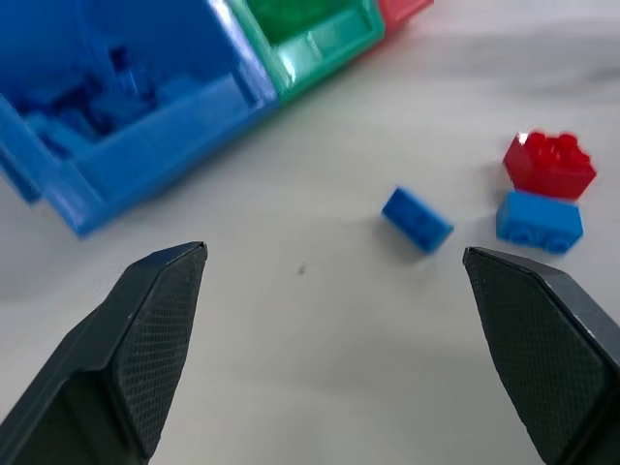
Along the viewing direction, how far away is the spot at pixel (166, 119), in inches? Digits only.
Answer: 6.8
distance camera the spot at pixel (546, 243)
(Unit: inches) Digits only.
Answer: 6.9
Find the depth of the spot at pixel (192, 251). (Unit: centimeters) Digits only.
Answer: 9.0
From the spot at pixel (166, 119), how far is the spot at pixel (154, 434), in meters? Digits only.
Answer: 0.143
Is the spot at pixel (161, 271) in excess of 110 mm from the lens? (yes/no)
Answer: No
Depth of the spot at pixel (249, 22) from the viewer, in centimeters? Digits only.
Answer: 20.0
